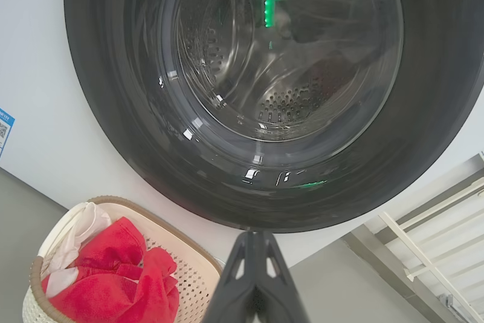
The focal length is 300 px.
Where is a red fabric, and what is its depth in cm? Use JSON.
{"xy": [119, 299], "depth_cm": 40.8}
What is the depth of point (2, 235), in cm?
46.8
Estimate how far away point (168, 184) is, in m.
0.466
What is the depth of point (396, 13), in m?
0.341
